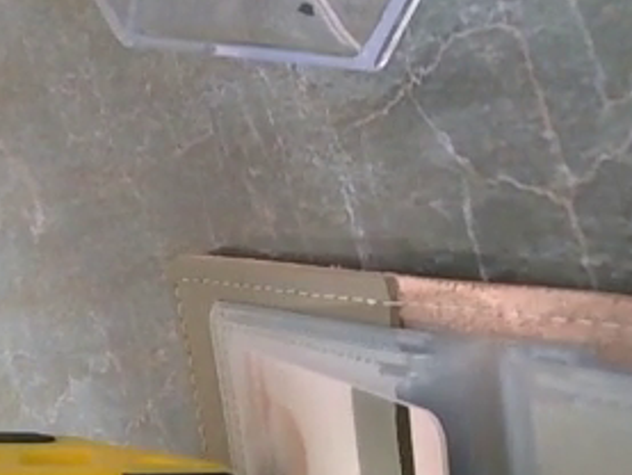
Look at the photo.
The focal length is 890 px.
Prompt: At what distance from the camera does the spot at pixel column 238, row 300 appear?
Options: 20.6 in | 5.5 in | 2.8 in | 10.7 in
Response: 5.5 in

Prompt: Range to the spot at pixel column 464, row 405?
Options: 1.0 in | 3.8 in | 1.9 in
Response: 3.8 in

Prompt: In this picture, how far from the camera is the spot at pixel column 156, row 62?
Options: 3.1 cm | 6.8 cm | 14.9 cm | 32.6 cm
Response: 14.9 cm

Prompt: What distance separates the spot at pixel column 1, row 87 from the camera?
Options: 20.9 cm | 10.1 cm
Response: 20.9 cm

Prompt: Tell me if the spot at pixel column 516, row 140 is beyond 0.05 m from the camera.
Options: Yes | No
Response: Yes

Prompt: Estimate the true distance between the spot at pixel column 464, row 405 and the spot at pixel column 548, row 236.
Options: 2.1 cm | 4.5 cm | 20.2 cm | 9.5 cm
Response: 2.1 cm

